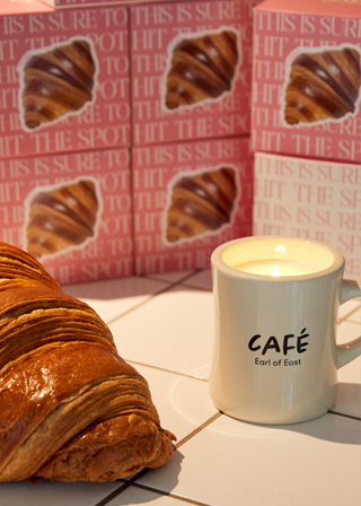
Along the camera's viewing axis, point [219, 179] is 0.980 meters out.
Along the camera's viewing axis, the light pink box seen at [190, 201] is 0.978 meters out.
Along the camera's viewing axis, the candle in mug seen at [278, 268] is 0.761 meters out.
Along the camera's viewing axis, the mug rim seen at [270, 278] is 0.727 meters out.
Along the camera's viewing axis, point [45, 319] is 0.706 meters out.
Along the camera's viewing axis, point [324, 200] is 0.937 meters out.
